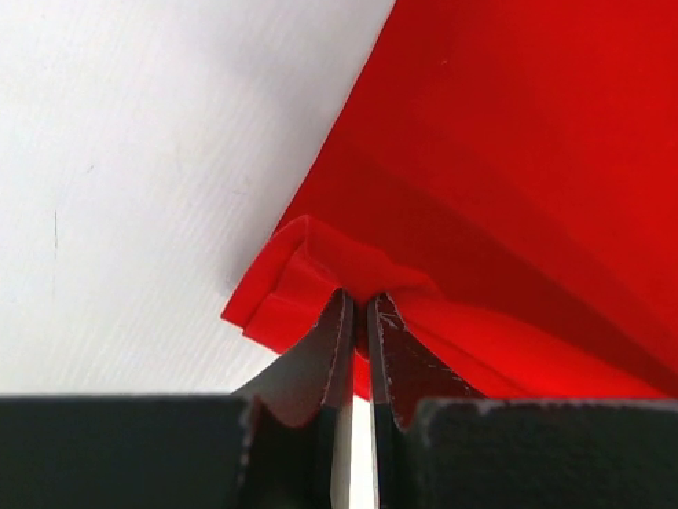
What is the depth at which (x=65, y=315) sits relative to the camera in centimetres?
25.1

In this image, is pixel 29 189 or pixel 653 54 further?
pixel 29 189

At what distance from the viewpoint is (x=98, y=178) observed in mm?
223

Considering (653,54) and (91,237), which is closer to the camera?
(653,54)

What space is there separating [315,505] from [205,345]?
0.20 meters

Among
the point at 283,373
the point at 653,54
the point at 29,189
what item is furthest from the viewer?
the point at 29,189

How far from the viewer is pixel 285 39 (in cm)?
19.8

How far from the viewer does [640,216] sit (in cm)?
20.7

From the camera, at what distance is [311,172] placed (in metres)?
0.21

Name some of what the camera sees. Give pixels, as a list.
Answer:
- cloth [339,263]

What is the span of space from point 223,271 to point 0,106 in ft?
0.36

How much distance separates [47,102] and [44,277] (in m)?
0.08

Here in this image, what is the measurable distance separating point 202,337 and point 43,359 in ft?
0.27

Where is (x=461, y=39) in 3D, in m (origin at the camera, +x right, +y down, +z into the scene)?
(0.045, -0.080, 0.192)

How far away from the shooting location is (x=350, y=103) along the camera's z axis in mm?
203

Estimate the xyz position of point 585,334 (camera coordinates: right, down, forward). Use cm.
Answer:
(10.5, 3.5, 22.4)

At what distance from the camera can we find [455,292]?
22.5 cm

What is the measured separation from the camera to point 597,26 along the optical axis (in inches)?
7.35
